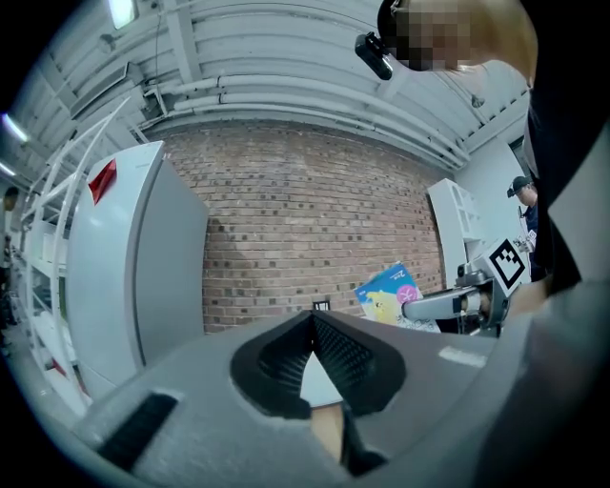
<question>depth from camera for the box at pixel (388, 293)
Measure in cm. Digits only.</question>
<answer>19</answer>
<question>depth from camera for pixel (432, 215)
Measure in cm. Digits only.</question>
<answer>133</answer>
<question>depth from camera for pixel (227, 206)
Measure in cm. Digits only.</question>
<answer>90</answer>
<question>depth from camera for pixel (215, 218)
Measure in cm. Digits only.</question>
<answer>86</answer>
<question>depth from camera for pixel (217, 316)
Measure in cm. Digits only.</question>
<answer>74</answer>
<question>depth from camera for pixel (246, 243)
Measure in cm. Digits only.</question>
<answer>88</answer>
